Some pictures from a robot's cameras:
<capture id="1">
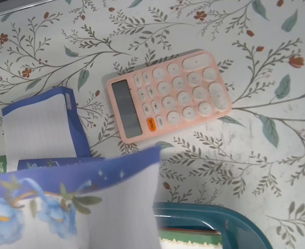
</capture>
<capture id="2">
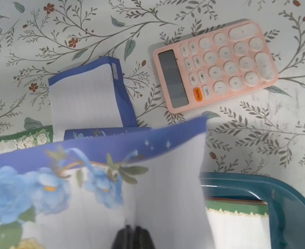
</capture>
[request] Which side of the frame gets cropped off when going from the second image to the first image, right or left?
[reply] Left
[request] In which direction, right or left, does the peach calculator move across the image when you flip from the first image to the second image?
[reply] Right
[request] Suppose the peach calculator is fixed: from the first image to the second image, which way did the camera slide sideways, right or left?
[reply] Left
